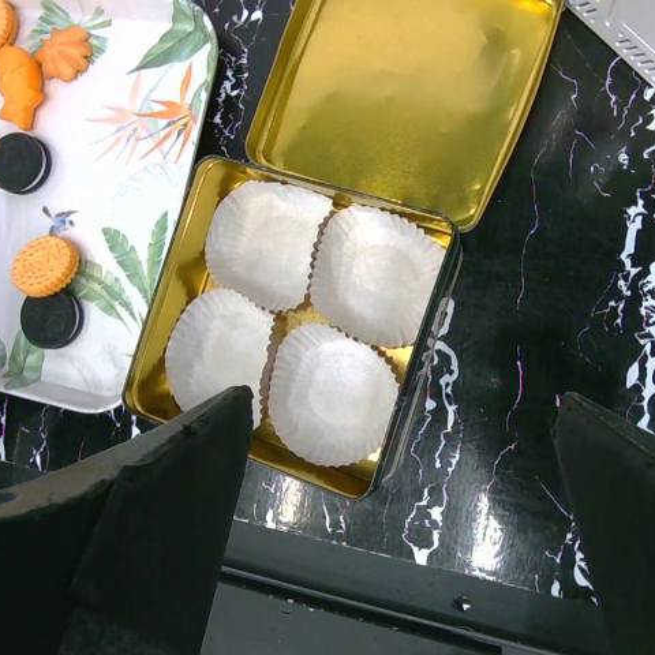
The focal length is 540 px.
Q1. For a narrow frame that holds only half the photo, left or right, which half should go in so the black cookie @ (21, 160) is excluded?
(A) left
(B) right
A1. B

Q2. Which direction, right or left, would a camera pan that heads away from the black cookie?
(A) right
(B) left
A2. A

